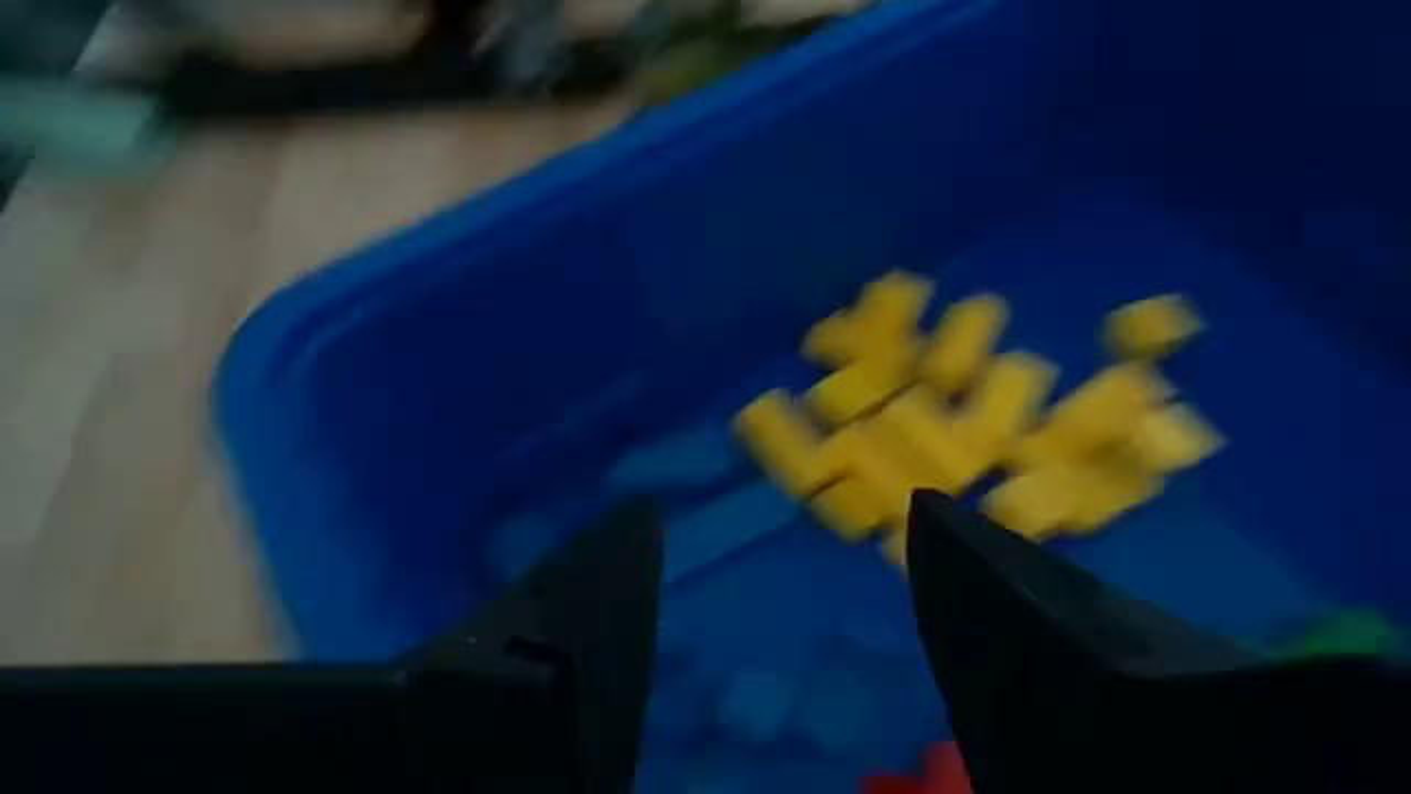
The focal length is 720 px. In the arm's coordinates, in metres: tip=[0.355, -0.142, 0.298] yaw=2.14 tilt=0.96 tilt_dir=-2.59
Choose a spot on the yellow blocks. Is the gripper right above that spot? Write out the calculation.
Yellow blocks: pixel (973, 420)
Going straight down, the gripper lands at: (713, 768)
Offset right in the image ≈ 0.146 m
Offset up in the image ≈ 0.175 m
Image right, in the arm's axes = (cos(yaw), sin(yaw)) = (cos(2.14), sin(2.14)) = (-0.539, 0.842)
Image up, in the arm's axes = (-sin(yaw), cos(yaw)) = (-0.842, -0.539)
Move = offset right × image right + offset up × image up = 0.146 × (-0.539, 0.842) + 0.175 × (-0.842, -0.539) = (-0.226, 0.029) m
New position = tip + move = (0.355, -0.142) + (-0.226, 0.029) = (0.129, -0.113) m
Length of the move = √((-0.226)² + 0.029²) = 0.228 m
Lined up (within 0.02 m)? 0.228 ≥ 0.02, so no
